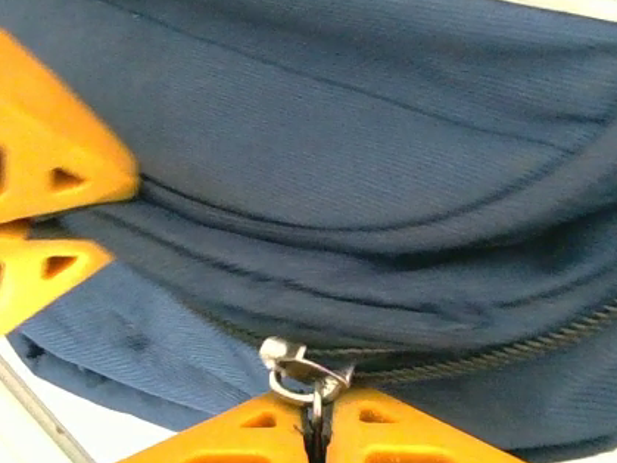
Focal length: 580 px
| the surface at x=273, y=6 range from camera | 0.094 m |
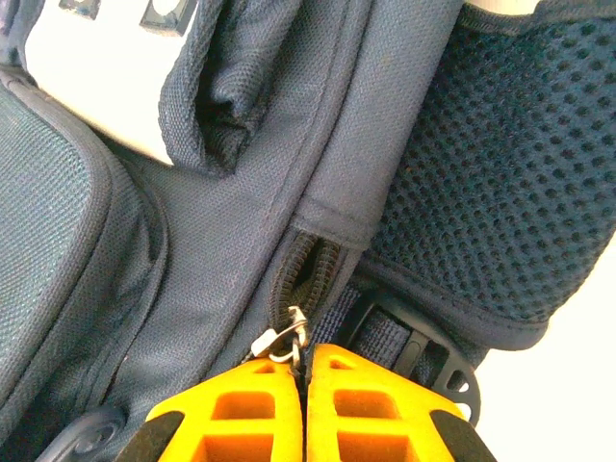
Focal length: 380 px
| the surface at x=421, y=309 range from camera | 0.101 m |
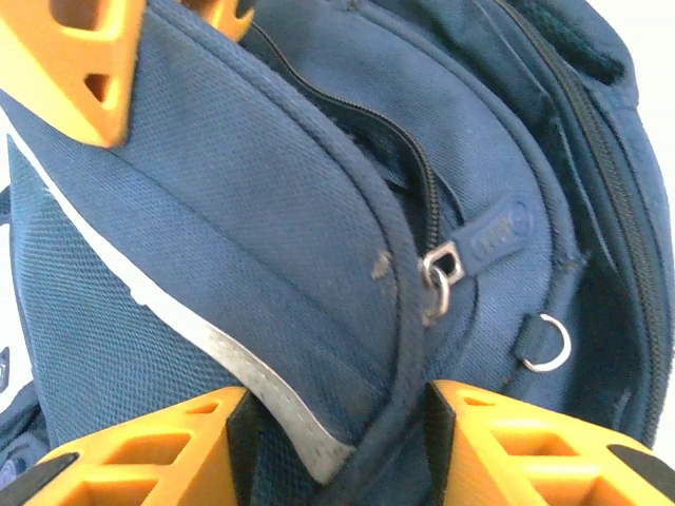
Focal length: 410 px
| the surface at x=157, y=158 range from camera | 0.084 m |
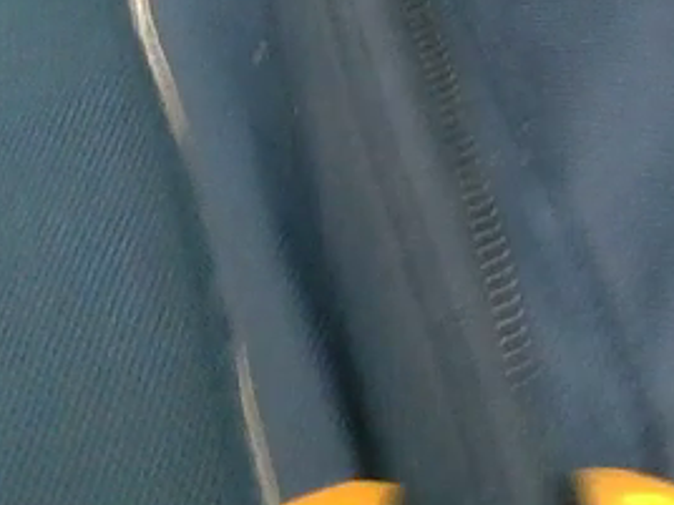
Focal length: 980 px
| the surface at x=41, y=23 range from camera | 0.197 m |
